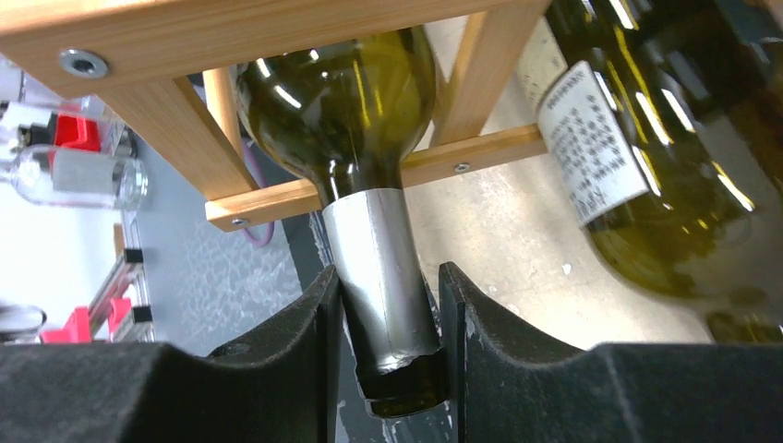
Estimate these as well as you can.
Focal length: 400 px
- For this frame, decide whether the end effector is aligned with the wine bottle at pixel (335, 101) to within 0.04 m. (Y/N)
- N
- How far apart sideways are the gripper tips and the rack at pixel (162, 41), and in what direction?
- Best guess: 4.5 cm to the left.
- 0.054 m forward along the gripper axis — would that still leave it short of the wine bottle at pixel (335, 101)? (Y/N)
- N
